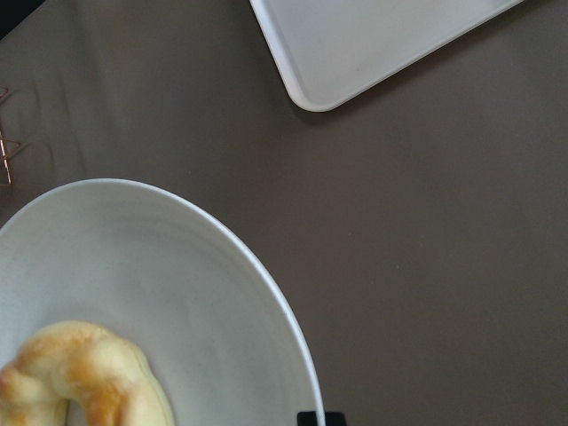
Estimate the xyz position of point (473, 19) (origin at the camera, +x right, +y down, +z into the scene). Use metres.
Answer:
(0.149, -0.153, 0.324)

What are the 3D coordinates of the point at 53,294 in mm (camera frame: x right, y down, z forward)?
(-116, 41, 205)

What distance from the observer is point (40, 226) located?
19.3cm

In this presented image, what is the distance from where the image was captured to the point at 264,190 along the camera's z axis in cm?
39.8

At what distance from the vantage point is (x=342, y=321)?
359mm

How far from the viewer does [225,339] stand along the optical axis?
17.8 centimetres

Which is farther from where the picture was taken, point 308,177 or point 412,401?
point 308,177

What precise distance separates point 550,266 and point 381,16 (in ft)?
0.799

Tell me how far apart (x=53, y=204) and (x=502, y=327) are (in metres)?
0.307

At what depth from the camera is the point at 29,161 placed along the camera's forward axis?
1.818 feet

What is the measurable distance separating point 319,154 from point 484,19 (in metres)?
0.167

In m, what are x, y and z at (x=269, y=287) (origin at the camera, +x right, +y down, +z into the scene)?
(-0.006, 0.030, 0.166)

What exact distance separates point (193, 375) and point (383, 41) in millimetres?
306

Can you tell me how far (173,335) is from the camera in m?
0.189

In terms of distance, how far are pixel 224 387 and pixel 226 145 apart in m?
0.282

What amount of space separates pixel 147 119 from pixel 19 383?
13.13 inches

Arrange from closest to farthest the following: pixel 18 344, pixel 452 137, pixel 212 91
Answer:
1. pixel 18 344
2. pixel 452 137
3. pixel 212 91

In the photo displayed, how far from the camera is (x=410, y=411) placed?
0.331 meters

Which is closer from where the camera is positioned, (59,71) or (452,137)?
(452,137)

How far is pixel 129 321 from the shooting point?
0.197m

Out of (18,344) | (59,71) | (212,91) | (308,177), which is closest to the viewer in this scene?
(18,344)

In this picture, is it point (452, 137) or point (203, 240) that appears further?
point (452, 137)

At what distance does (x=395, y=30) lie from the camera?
0.350m
